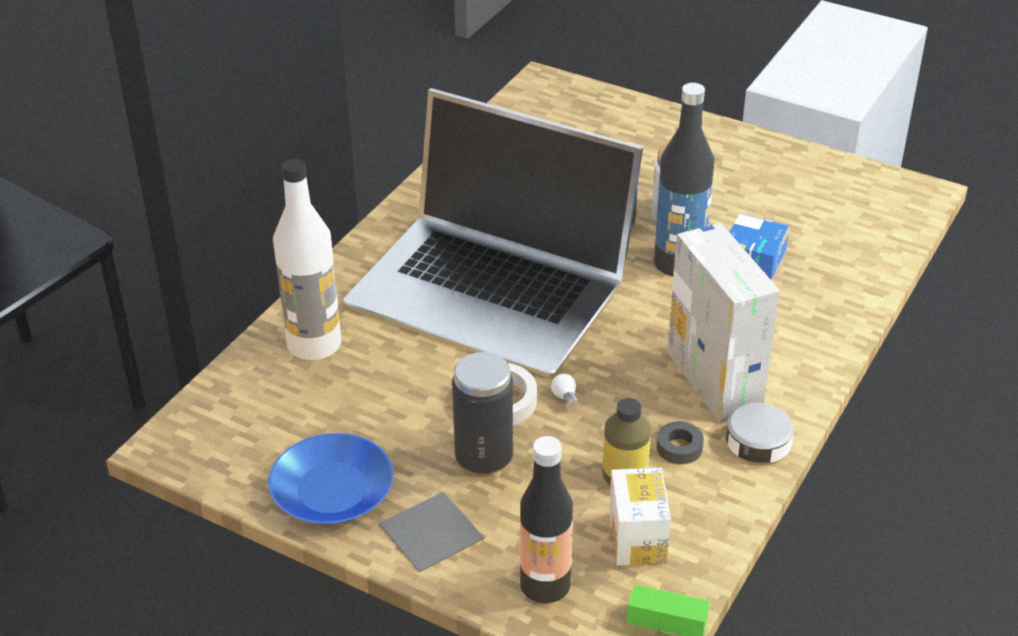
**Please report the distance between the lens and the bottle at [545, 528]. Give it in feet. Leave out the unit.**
5.6

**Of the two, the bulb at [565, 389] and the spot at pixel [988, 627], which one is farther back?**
spot at pixel [988, 627]

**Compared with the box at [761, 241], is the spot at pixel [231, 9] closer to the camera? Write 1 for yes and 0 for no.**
0

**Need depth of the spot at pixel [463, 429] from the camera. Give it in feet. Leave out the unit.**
6.3

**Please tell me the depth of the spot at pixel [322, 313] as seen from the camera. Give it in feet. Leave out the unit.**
6.9

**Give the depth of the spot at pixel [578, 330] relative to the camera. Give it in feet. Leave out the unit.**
7.1

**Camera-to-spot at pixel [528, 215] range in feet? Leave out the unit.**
7.5

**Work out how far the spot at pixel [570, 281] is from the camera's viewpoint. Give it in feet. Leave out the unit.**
7.4

